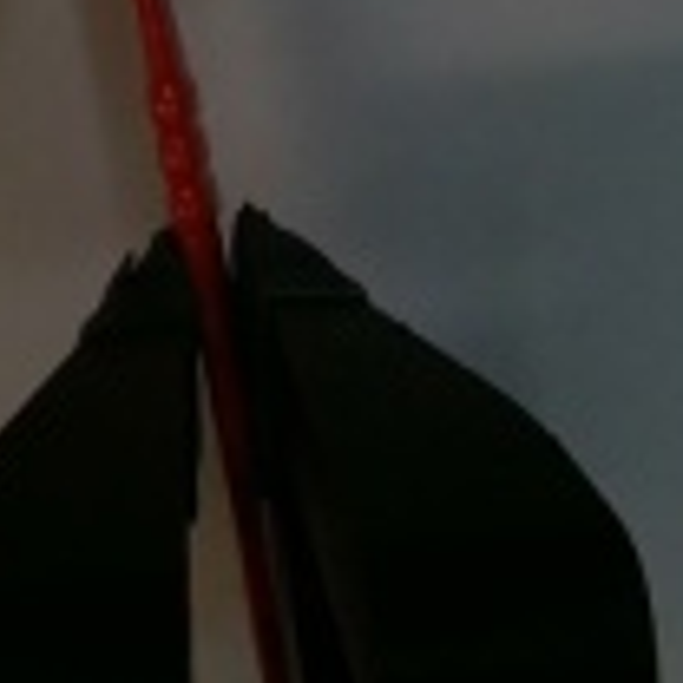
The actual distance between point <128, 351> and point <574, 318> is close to 9.1 centimetres.
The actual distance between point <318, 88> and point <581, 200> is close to 4.4 centimetres.
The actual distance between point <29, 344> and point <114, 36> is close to 4.2 centimetres.
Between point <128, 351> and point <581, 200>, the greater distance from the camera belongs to point <581, 200>.
